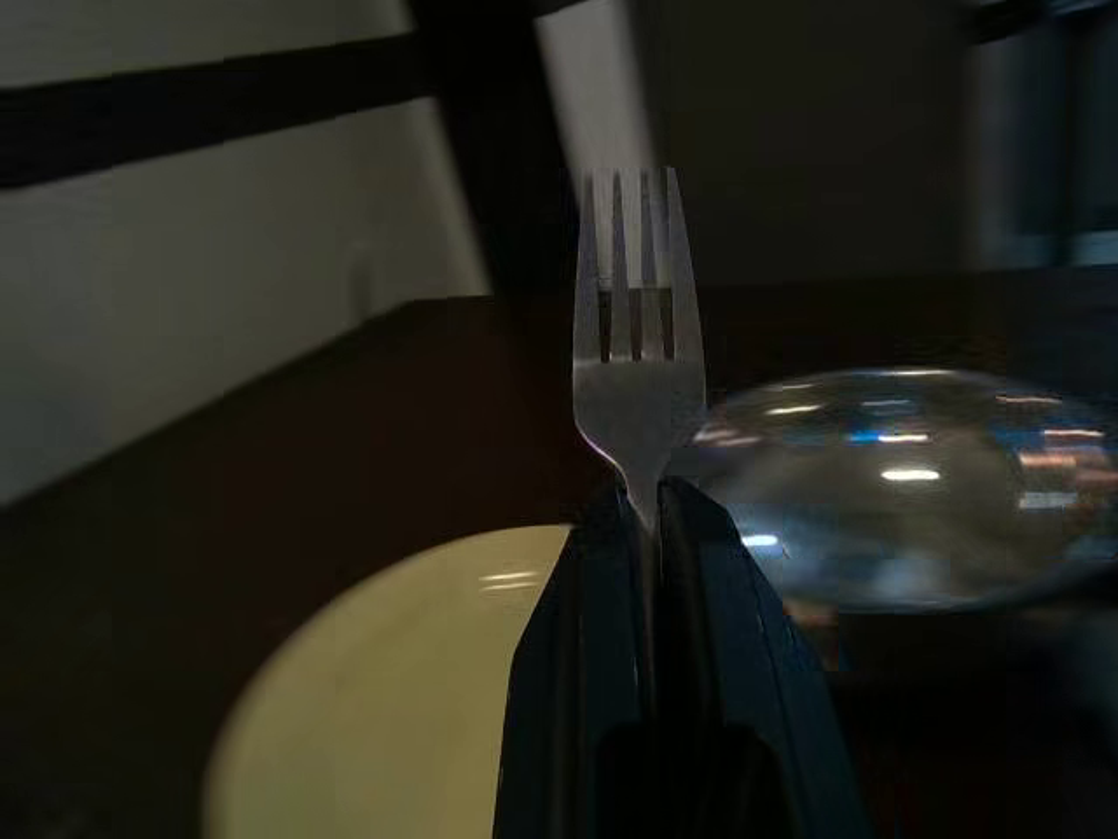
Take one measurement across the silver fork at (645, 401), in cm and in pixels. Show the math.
Physical span ≈ 2.1 cm
Endpoints: (573, 401), (704, 401)
Span in pixels = 704 − 573 = 131 px
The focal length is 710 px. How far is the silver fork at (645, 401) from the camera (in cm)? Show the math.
Distance = focal length × physical span ÷ span in pixels = 710 × 2.1 ÷ 131 = 11.4 cm
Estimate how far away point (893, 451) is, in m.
0.293
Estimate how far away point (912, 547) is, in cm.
25.6
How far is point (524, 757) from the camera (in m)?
0.064
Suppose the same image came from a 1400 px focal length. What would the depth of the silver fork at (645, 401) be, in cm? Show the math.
Distance = focal length × physical span ÷ span in pixels = 1400 × 2.1 ÷ 131 = 22.4 cm
